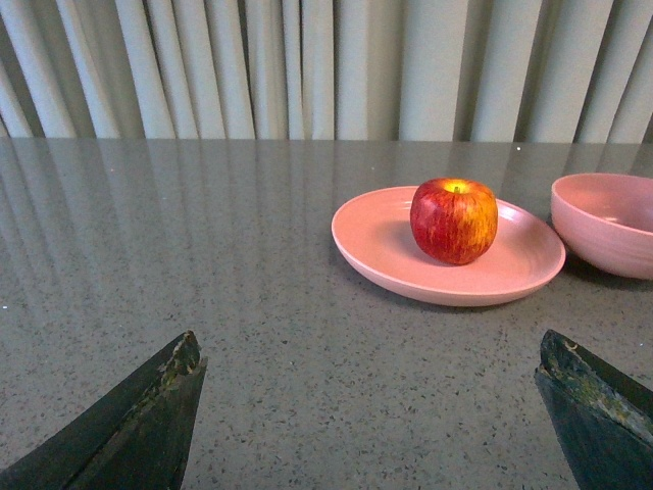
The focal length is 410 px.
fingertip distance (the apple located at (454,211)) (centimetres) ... 23
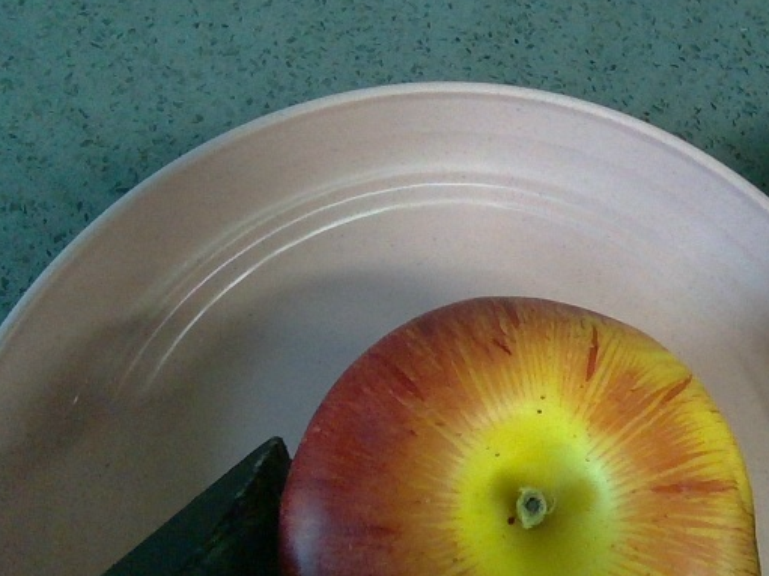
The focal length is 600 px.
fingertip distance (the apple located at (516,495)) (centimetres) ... 3
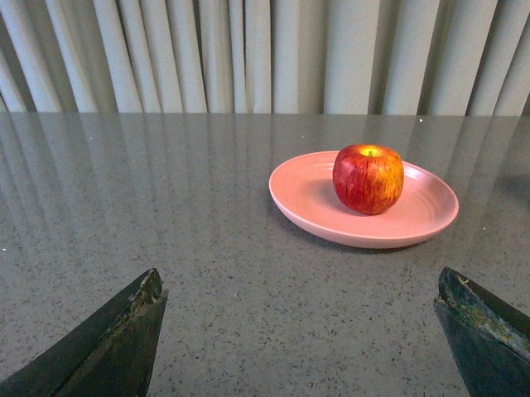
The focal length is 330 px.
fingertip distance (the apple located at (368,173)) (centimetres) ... 23
